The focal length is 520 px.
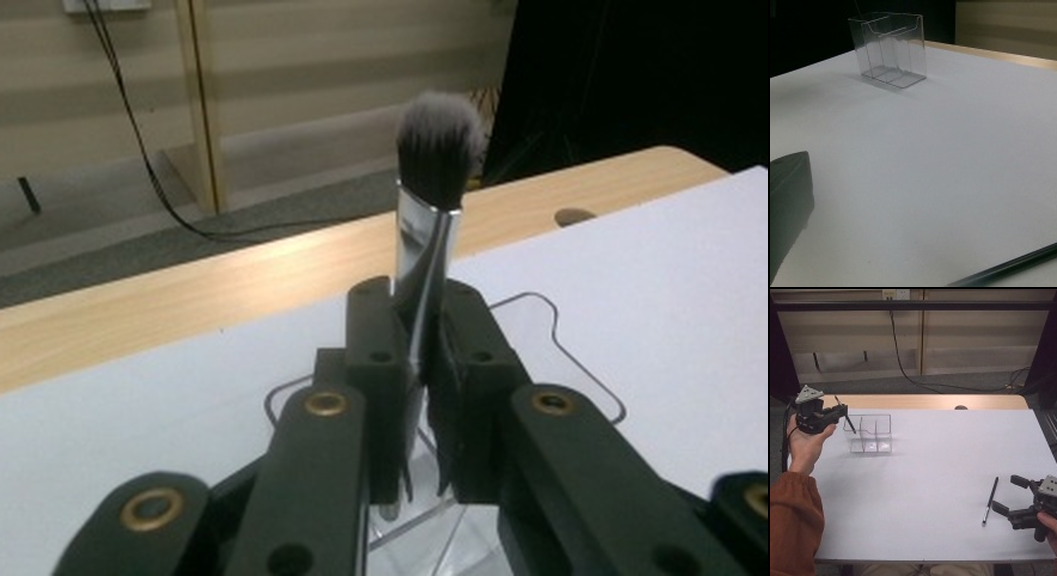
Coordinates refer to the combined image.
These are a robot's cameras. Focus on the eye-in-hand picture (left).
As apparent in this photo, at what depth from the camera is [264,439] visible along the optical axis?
272mm

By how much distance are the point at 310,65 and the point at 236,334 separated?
1301 millimetres

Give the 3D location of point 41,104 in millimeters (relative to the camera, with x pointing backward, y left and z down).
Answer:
(-1111, 758, -407)

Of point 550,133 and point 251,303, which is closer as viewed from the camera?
point 251,303

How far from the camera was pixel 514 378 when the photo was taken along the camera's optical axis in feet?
0.26

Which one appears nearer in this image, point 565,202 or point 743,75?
point 565,202

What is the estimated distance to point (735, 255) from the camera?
450 millimetres

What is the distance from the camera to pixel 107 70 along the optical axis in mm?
1144

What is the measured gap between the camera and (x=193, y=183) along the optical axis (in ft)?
5.14

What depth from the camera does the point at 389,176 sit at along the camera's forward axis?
1873 mm

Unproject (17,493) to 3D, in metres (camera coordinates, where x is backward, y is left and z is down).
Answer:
(-0.236, 0.173, 0.097)

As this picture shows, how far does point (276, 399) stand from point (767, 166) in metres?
1.18

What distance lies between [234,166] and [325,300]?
1.58 m

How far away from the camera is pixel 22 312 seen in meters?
0.35

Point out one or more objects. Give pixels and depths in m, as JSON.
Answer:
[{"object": "makeup brush", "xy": [428, 226], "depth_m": 0.082}]

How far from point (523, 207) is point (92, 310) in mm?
389

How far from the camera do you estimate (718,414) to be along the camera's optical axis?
320 millimetres

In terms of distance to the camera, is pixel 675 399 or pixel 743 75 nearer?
pixel 675 399
